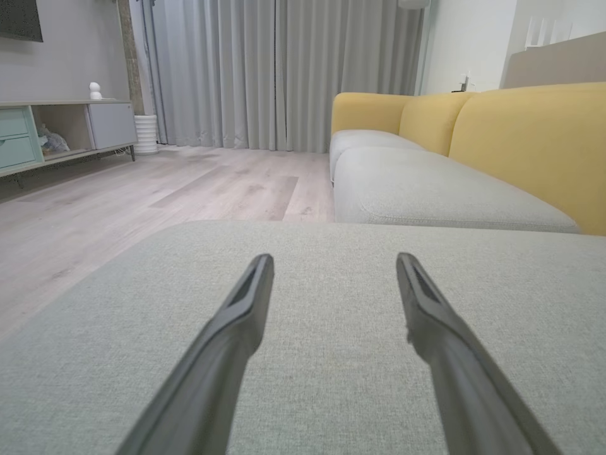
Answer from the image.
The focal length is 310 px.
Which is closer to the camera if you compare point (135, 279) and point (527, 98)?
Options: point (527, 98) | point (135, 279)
point (135, 279)
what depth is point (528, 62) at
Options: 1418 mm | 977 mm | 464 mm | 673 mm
1418 mm
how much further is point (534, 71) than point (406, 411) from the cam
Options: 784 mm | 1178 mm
1178 mm
